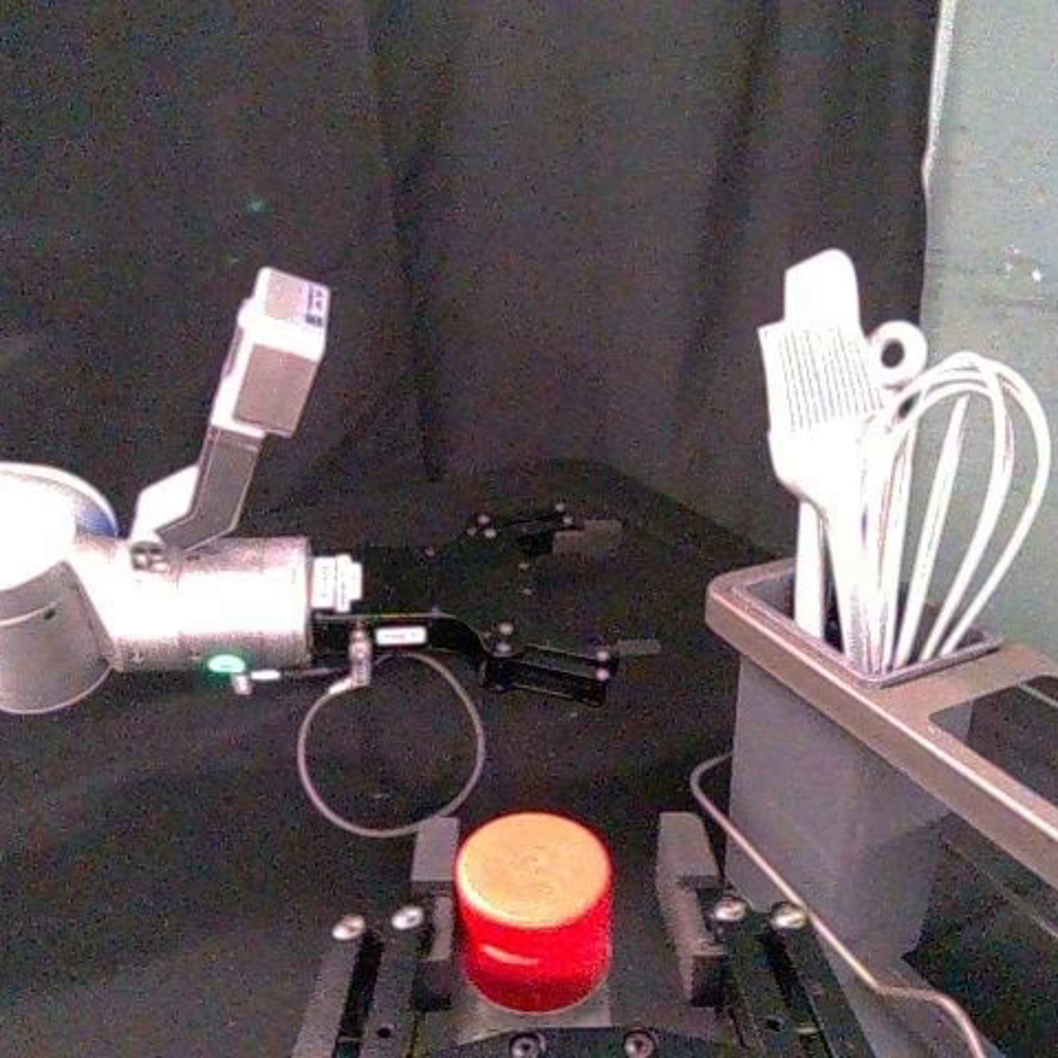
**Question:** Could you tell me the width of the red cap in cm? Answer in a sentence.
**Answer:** I'd say 2.3 cm.

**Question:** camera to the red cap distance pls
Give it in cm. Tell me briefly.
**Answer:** Close to 14.0 cm.

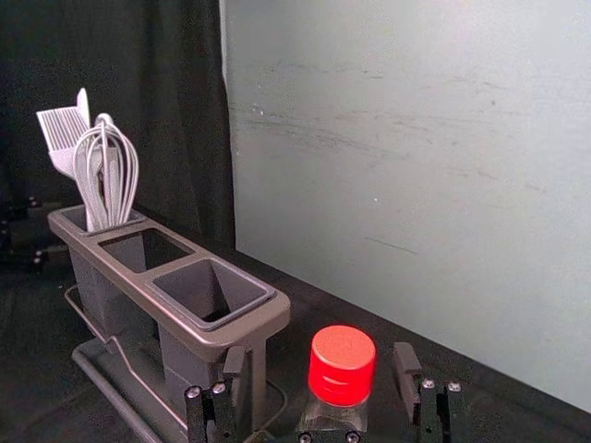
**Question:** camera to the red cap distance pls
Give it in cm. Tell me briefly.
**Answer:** Close to 16.0 cm.

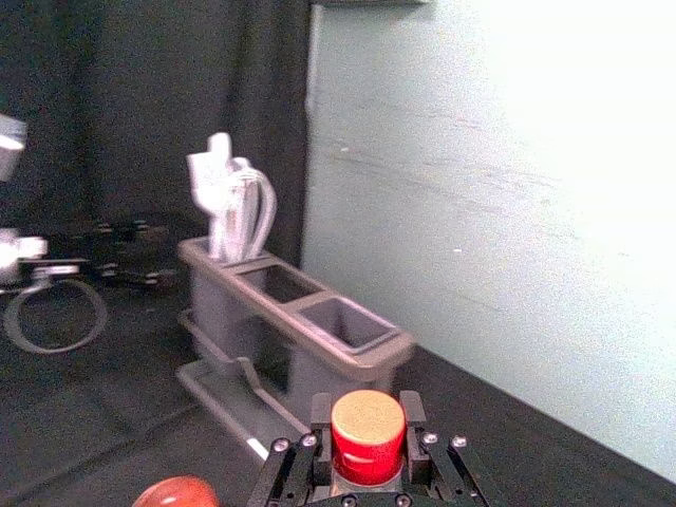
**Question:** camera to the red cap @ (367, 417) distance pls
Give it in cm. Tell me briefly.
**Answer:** Close to 13.8 cm.

